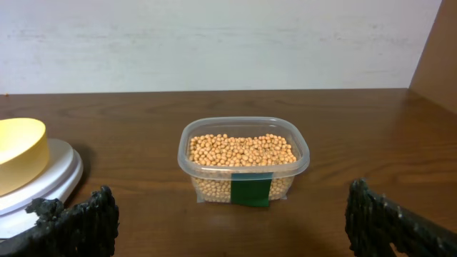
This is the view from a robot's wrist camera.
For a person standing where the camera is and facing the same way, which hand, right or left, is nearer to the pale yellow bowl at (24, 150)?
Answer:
left
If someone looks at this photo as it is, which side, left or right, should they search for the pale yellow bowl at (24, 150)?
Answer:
left
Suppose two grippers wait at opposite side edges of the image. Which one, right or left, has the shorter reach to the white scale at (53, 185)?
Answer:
left
